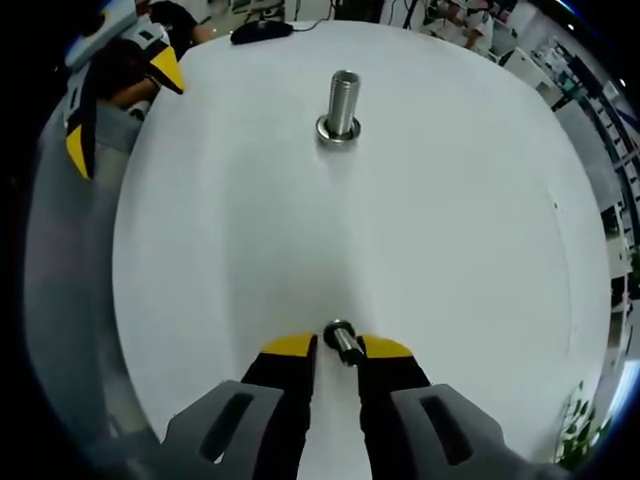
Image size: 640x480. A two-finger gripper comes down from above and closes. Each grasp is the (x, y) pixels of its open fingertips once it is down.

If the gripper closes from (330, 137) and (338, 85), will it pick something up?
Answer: Yes

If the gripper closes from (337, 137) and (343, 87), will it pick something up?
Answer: Yes

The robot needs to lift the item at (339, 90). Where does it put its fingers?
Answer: [[315, 118], [367, 103]]

